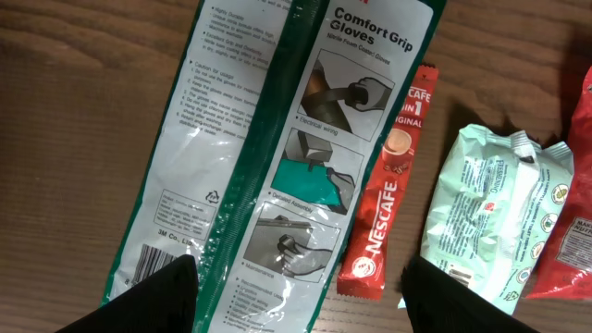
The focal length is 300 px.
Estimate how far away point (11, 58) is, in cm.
18.1
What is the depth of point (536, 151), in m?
0.188
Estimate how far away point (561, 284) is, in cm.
18.9
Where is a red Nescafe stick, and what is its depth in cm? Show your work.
Position in the image: (388, 186)
Edges: (357, 297), (412, 79)
Size in the image = sqrt((412 - 357)^2 + (297 - 79)^2) = 225 px
Real size: about 14.5 cm
Depth = focal length * real size / size in the image = 300 * 14.5 / 225 = 19.3 cm
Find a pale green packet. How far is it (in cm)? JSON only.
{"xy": [486, 213], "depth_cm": 18.8}
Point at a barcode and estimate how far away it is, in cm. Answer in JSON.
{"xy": [148, 264], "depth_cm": 18.8}
